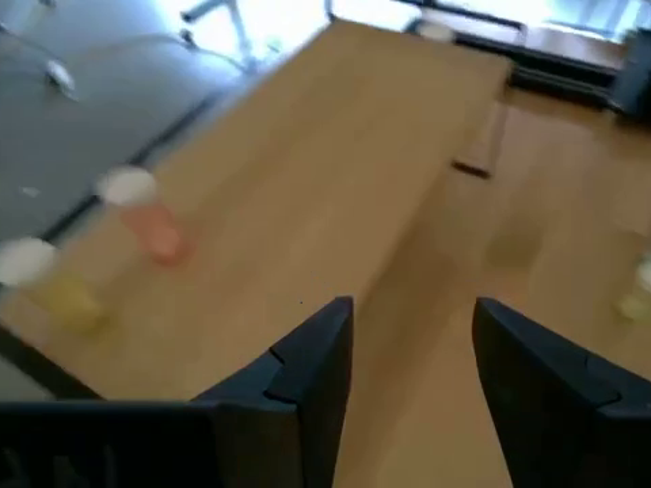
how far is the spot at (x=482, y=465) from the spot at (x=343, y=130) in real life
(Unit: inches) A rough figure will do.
About 11 inches.

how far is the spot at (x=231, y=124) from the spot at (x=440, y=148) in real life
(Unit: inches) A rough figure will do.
About 7 inches.

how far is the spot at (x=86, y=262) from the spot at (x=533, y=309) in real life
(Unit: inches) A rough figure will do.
About 15 inches.

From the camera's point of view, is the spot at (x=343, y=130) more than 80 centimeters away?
No.

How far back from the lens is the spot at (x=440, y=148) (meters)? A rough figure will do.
About 0.33 meters.

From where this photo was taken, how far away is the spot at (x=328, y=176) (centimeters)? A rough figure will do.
About 33 centimeters.

